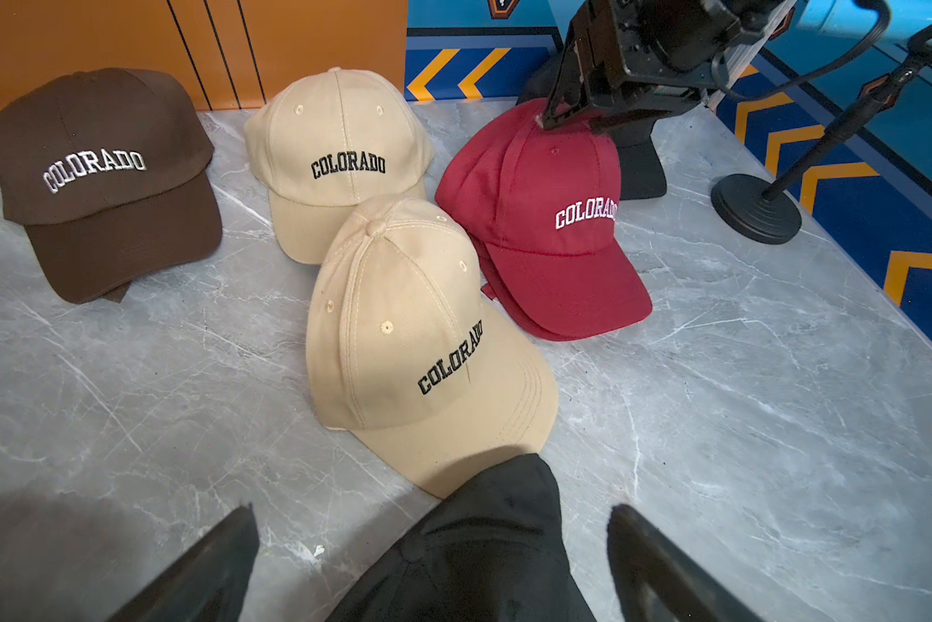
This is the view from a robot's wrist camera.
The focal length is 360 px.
Question: Swinging the camera right or left: which one points it more at the brown cap at (101, 145)?
Answer: Left

Question: Moving leftward in the image from the beige cap at (339, 145), is the gripper heading away from or toward the brown cap at (101, 145)?
Answer: Toward

